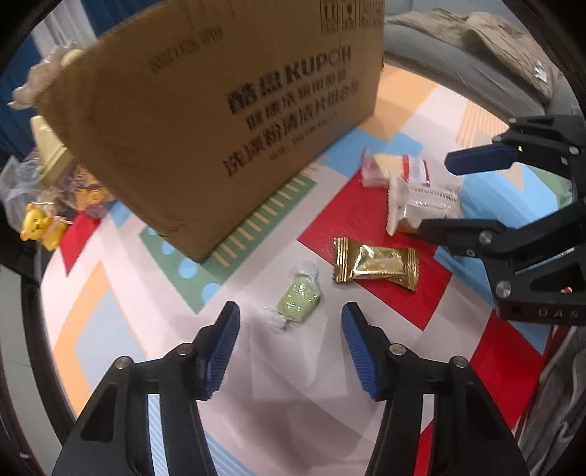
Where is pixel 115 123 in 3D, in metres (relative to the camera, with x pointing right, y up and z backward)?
(-0.064, 0.046, -0.054)

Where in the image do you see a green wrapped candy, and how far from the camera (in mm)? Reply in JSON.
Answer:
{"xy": [299, 297], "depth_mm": 131}

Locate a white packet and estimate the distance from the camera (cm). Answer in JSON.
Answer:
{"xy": [410, 204], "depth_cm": 12.6}

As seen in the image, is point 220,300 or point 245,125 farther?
point 220,300

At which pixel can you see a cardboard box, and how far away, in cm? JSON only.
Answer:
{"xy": [219, 128], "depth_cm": 9.4}

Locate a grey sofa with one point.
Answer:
(457, 55)

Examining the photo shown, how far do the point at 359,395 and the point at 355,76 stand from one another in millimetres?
224

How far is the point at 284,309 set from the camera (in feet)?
0.42

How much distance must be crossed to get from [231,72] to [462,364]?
0.15 metres

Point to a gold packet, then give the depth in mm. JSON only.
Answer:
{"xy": [373, 265], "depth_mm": 129}

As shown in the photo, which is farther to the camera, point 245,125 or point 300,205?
point 300,205

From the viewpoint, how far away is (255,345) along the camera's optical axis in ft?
0.43

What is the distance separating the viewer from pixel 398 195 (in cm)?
13.3

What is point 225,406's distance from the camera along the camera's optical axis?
0.12m

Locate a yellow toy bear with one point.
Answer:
[40,223]

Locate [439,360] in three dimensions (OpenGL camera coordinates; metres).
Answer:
(0.095, -0.071, -0.108)

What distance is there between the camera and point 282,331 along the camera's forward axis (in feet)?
0.43

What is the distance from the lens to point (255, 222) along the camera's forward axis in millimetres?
166

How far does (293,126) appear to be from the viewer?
132mm

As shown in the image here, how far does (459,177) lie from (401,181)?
83mm

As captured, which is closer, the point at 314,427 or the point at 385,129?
the point at 314,427

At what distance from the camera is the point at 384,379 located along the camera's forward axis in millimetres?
62

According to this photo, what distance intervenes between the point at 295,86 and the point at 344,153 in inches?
3.51
